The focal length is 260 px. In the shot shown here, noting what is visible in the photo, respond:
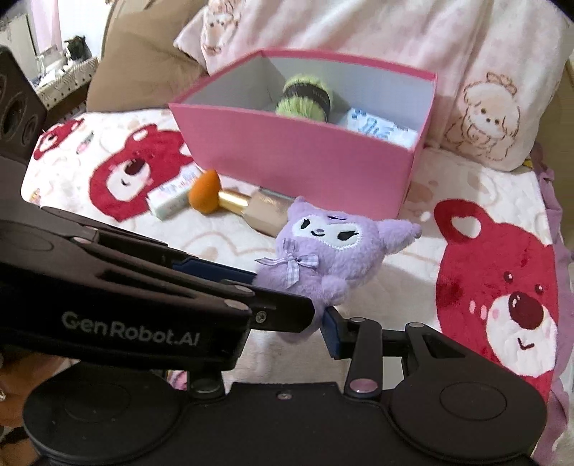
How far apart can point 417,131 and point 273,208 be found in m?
0.257

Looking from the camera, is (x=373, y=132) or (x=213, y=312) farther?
(x=373, y=132)

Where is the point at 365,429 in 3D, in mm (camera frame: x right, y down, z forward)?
(17, 37, 45)

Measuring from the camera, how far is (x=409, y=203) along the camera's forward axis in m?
0.271

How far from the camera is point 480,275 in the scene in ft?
0.687

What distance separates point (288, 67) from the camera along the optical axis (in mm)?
353

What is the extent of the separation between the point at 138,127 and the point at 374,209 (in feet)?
1.673

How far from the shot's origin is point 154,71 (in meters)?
0.452

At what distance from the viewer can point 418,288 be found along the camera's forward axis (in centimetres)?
21.8

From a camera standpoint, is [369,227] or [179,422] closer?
[179,422]

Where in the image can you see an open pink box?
(305, 158)

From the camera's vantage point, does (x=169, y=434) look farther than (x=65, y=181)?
No

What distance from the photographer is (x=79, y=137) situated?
52.1cm

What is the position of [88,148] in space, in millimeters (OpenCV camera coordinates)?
(-452, -243, 468)

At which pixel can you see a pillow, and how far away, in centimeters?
(484, 118), 25.2 centimeters

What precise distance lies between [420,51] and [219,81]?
286mm

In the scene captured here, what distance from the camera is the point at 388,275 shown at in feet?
0.755

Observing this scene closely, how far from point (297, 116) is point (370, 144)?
0.487 ft

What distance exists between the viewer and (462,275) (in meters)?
0.214
